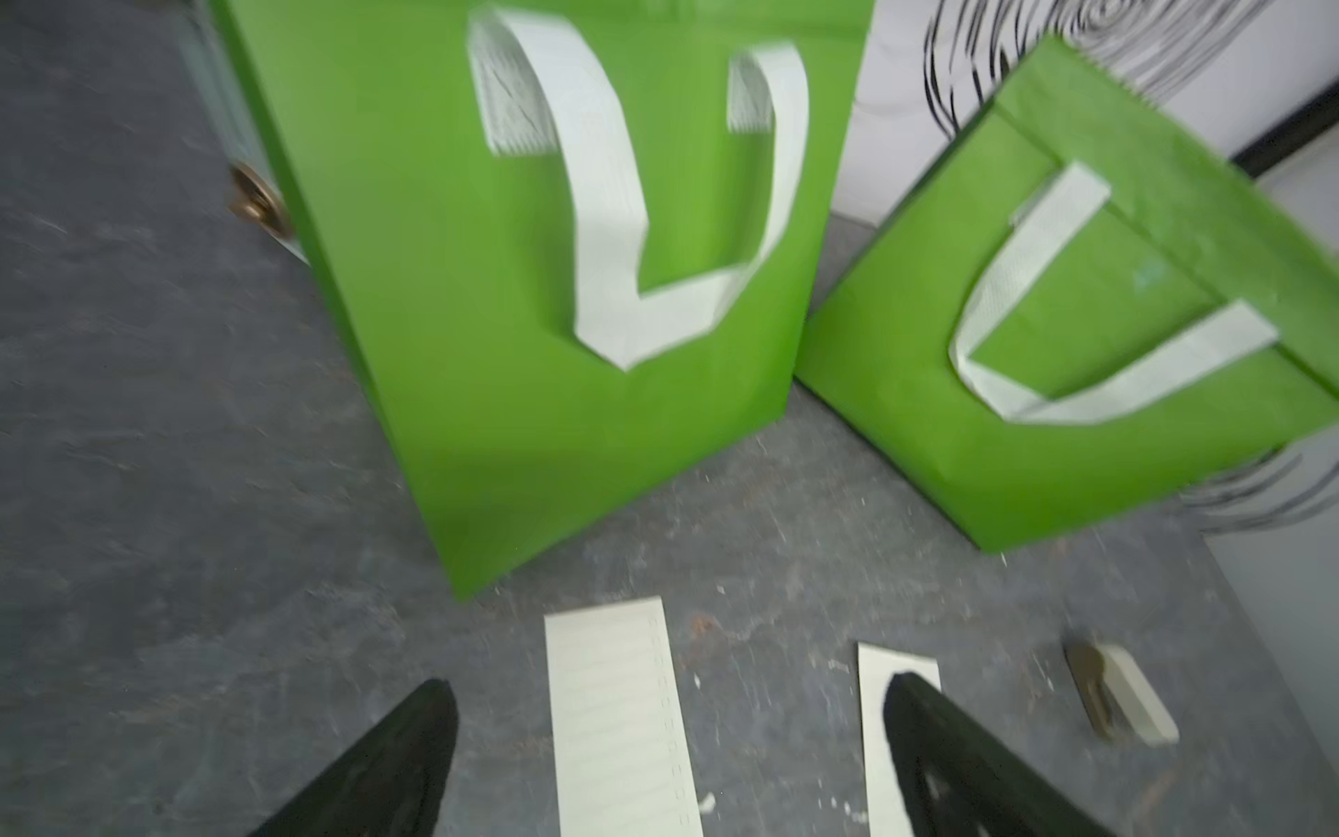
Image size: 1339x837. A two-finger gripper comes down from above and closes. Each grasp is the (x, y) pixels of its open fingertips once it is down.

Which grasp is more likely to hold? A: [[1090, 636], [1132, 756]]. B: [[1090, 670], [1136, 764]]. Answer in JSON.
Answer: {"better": "A", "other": "finger_hits_object"}

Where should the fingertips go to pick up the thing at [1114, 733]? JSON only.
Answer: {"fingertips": [[1069, 639], [1130, 748]]}

